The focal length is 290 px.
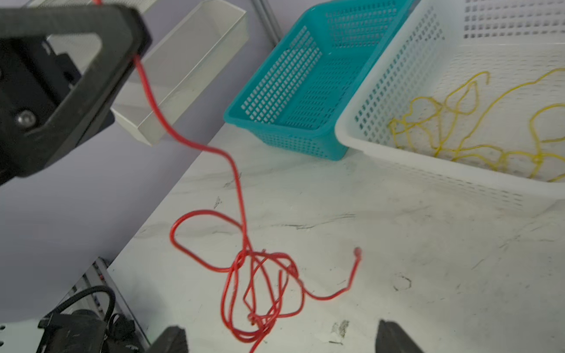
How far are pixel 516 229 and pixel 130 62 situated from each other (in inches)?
15.62

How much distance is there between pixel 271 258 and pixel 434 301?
0.22 metres

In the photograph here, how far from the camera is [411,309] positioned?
331 millimetres

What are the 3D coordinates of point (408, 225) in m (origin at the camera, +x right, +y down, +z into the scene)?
(0.164, 0.060, 0.387)

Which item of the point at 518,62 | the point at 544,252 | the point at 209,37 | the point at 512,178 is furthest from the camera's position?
the point at 209,37

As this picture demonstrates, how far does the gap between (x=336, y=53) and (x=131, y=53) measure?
25.36 inches

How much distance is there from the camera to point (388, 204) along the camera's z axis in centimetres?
41.7

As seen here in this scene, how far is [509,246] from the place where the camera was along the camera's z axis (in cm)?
32.3

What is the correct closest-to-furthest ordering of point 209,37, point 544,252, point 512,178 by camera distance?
point 512,178, point 544,252, point 209,37

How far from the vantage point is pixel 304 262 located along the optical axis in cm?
42.6

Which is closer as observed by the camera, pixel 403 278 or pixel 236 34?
pixel 403 278

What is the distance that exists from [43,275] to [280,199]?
53.4 cm

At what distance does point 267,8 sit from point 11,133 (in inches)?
31.86

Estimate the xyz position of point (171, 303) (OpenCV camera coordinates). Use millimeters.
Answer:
(-189, 201, 497)

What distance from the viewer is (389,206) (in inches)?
16.38

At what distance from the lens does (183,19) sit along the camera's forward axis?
2.147ft

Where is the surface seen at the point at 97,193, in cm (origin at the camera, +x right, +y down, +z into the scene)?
(-41.0, 3.5, 64.4)

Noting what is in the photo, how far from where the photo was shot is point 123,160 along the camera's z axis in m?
0.66

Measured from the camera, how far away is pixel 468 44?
506 mm

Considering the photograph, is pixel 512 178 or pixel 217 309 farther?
pixel 217 309

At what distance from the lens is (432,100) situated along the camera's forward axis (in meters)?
0.48

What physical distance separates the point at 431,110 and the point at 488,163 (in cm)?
12.5

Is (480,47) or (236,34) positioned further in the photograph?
(236,34)
